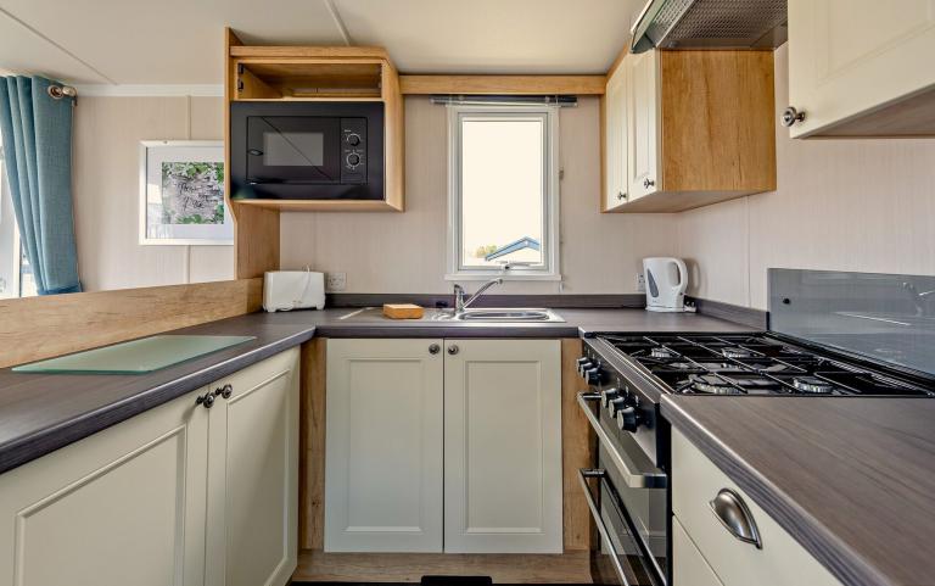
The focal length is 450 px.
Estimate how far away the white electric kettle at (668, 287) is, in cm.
214.1
